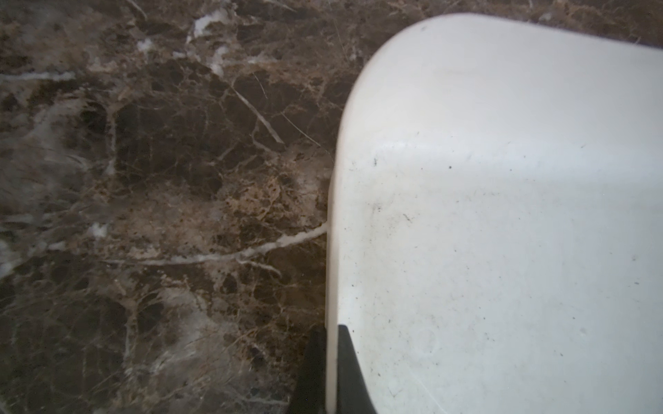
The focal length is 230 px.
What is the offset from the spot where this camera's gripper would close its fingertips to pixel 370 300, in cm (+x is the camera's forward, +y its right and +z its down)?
(3.9, 2.5, -0.1)

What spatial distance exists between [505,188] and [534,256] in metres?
0.043

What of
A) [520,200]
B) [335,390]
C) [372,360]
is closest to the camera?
[335,390]

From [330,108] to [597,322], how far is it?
208 mm

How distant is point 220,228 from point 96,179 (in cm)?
7.1

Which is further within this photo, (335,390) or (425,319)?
(425,319)

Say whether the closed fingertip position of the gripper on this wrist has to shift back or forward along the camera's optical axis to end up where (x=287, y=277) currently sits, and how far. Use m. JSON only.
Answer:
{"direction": "forward", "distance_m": 0.041}

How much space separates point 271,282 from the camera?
0.134 metres

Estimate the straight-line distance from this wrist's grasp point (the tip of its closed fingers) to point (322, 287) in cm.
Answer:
4.4

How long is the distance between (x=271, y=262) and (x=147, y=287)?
66 millimetres

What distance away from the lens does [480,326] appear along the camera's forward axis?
0.134m

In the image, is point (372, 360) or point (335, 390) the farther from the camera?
point (372, 360)

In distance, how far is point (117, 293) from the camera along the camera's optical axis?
0.122m

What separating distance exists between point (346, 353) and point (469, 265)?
0.101 metres

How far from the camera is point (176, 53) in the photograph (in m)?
0.143

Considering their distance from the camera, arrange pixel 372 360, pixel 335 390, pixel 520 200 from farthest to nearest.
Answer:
pixel 520 200, pixel 372 360, pixel 335 390

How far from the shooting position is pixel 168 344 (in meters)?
0.123

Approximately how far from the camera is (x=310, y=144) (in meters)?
0.147

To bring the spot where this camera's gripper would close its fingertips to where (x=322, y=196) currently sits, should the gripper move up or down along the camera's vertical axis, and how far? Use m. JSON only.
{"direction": "up", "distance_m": 0.057}

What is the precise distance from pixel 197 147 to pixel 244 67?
0.057m

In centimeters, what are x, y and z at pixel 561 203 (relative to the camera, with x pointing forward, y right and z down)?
(15.1, 15.2, -0.2)

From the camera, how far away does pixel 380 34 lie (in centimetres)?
16.5

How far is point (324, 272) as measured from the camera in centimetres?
13.8

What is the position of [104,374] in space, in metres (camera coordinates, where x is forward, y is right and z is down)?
(0.117, -0.113, 0.079)

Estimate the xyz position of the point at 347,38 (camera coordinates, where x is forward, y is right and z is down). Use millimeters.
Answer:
(161, 14, -110)

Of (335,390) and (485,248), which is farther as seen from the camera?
(485,248)

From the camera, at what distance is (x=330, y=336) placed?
86 mm
